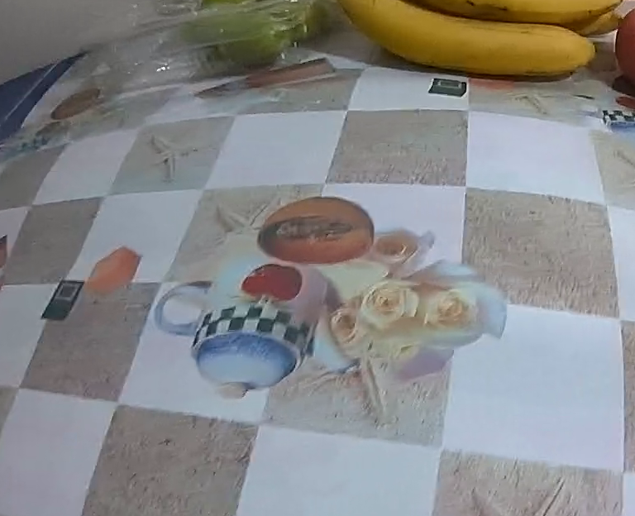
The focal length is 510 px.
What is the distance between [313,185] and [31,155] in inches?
9.64

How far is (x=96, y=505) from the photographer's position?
0.168 metres

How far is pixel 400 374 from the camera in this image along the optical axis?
179mm

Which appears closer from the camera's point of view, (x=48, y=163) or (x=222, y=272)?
(x=222, y=272)

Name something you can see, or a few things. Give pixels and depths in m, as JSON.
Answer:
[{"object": "bananas", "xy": [479, 6], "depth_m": 0.271}]

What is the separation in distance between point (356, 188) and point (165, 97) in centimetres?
18.8

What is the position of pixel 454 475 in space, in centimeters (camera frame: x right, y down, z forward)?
(4.6, 6.9, 15.1)

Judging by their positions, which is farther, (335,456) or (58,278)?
(58,278)

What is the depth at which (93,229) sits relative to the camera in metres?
0.271

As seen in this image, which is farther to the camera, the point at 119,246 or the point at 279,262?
the point at 119,246

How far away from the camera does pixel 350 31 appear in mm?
368

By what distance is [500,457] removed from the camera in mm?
151

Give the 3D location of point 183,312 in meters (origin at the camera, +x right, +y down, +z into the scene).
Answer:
(-0.058, 0.022, 0.218)

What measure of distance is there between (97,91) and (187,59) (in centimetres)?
8.8

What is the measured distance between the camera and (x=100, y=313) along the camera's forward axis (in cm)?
23.0

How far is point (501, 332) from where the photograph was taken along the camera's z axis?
181mm

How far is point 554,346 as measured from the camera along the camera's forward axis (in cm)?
17.3
